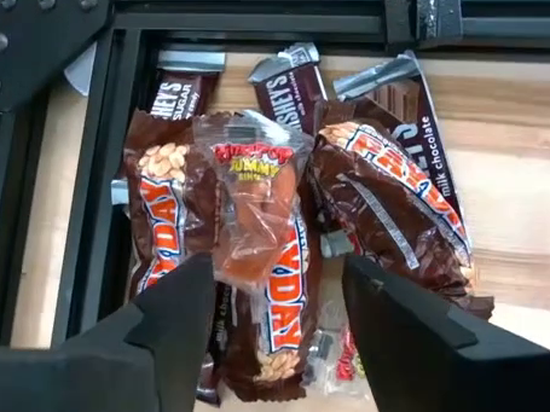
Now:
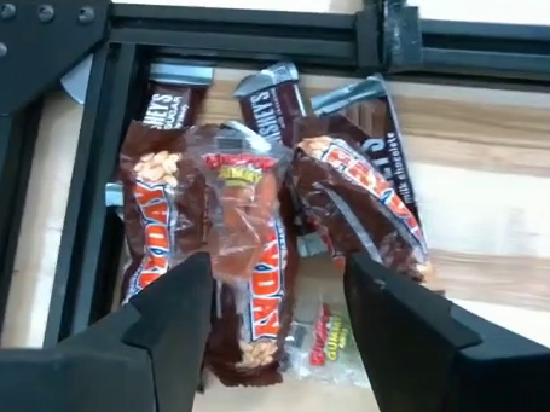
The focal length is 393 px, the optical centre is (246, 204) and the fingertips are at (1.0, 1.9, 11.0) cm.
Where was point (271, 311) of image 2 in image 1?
[292, 319]
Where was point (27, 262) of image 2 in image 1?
[34, 265]
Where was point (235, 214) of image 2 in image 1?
[248, 211]
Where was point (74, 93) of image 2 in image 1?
[77, 85]
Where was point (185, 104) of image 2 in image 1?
[195, 93]
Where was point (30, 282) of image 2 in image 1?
[38, 285]
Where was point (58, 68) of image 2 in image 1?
[61, 58]
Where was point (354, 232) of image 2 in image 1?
[386, 230]
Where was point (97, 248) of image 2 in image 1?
[104, 249]
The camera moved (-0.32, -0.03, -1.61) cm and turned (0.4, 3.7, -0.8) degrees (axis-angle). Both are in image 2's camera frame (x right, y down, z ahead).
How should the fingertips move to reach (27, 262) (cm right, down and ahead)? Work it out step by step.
In image 1: (34, 265)
Lens distortion: small
With the camera's turn undone = (34, 265) rotated by (-0.4, -3.7, 0.8) degrees = (-1, 267)
Shift in x = -1 - 27 = -28 px
Pixels from centre = -1 - 246 = -247 px
Depth = (focal length × move right - pixels from centre × move ahead) / shift = (393 × (-0.32) - (-247) × (-1.61)) / (-28) = (-125.76 - 397.67) / (-28) = -523.43 / (-28) = 18.7 cm
Right of the camera ≈ -10.6 cm
Down from the camera ≈ 2.8 cm
Offset = (right, down, depth) - fingertips = (-10.6, 2.8, 18.7) - (1.0, 1.9, 11.0) = (-11.6, 0.9, 7.7) cm
Between the fingers? no
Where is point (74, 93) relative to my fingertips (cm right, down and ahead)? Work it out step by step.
In image 1: (77, 85)
Lens distortion: small
With the camera's turn undone = (77, 85) rotated by (-0.4, -3.7, 0.8) degrees = (48, 82)
Shift in x = 48 - 74 = -26 px
Pixels from centre = 48 - 246 = -198 px
Depth = (focal length × move right - pixels from centre × move ahead) / shift = (393 × (-0.32) - (-198) × (-1.61)) / (-26) = (-125.76 - 318.78) / (-26) = -444.54 / (-26) = 17.1 cm
Right of the camera = (x - centre x) × depth / focal length = (74 - 246) × 17.1 / 393 = -7.5 cm
Down from the camera = (y - centre y) × depth / focal length = (93 - 204) × 17.1 / 393 = -4.8 cm
Offset = (right, down, depth) - fingertips = (-7.5, -4.8, 17.1) - (1.0, 1.9, 11.0) = (-8.5, -6.7, 6.1) cm
Between the fingers? no
